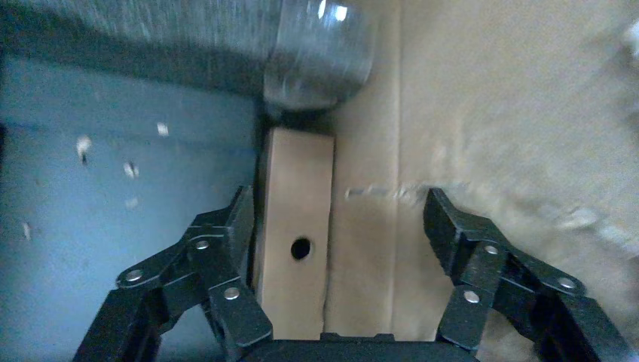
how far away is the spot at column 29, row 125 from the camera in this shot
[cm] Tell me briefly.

Approximately 22.0 centimeters.

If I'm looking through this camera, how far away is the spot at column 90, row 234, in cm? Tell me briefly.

23.6 centimeters from the camera.

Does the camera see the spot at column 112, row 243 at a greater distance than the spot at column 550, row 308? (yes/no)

Yes.

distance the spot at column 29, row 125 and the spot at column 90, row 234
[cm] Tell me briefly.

The distance is about 8.3 centimeters.

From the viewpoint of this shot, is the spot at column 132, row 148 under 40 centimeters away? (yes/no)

Yes.

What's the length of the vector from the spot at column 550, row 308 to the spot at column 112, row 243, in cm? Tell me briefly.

Straight line: 26.5 centimeters.

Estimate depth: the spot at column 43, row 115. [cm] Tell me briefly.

About 21.7 centimeters.

